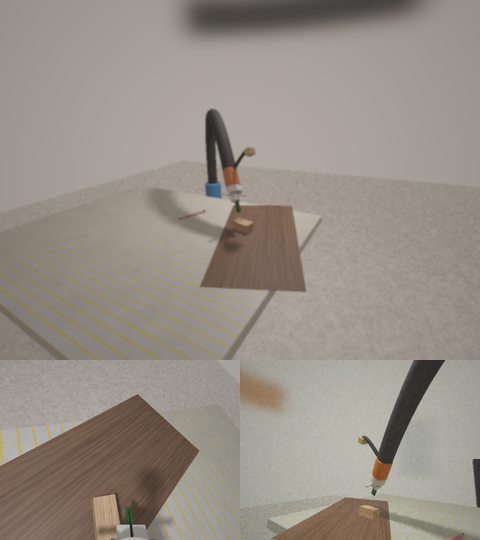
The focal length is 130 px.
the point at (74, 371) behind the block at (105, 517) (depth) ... 159cm.
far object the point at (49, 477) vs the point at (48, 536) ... The point at (49, 477).
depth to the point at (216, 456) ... 40cm.
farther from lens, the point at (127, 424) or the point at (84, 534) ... The point at (127, 424).
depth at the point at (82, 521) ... 23cm.
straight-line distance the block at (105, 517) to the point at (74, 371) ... 208cm.
